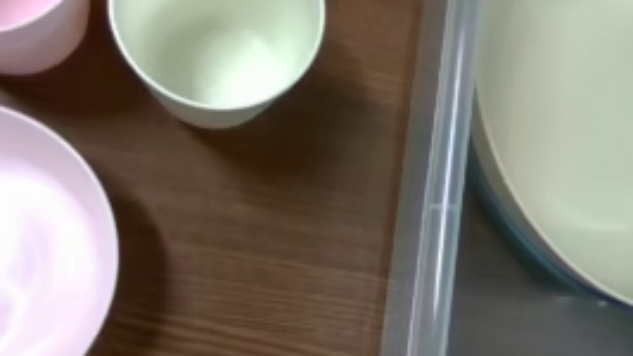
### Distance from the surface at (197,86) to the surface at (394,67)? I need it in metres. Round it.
0.09 m

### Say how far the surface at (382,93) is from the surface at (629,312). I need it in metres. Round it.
0.17 m

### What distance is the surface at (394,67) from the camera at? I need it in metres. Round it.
0.38 m

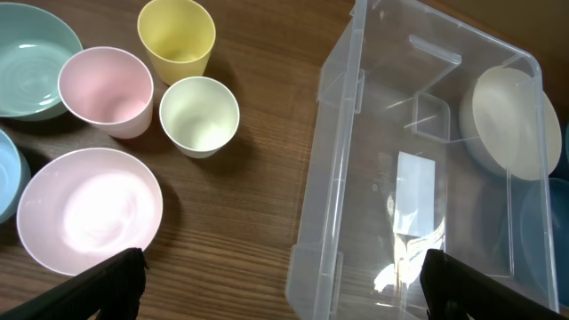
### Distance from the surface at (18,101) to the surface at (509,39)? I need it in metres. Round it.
0.84 m

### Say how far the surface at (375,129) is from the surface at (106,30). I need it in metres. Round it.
0.39 m

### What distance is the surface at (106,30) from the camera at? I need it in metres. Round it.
0.35 m

